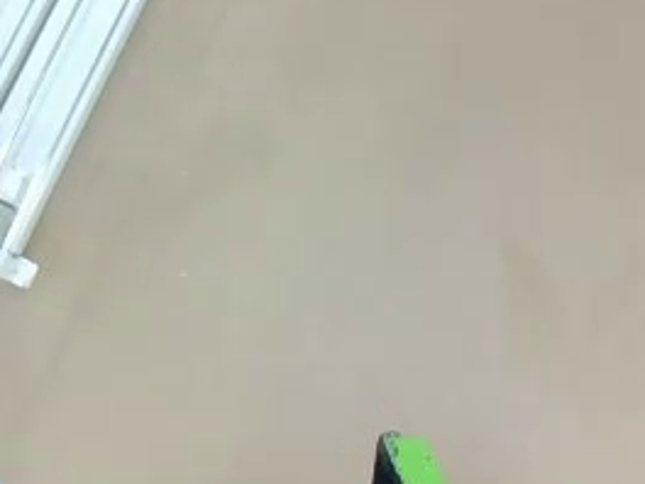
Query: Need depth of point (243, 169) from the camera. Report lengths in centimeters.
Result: 56.9 centimetres.
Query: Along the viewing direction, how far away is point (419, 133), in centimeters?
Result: 55.1 centimetres.
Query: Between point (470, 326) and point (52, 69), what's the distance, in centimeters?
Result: 34.0 centimetres.
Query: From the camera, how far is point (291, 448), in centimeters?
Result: 52.6 centimetres.
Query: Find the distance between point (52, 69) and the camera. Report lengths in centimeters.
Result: 60.9 centimetres.
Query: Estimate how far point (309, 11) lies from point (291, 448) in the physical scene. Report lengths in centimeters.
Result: 28.3 centimetres.
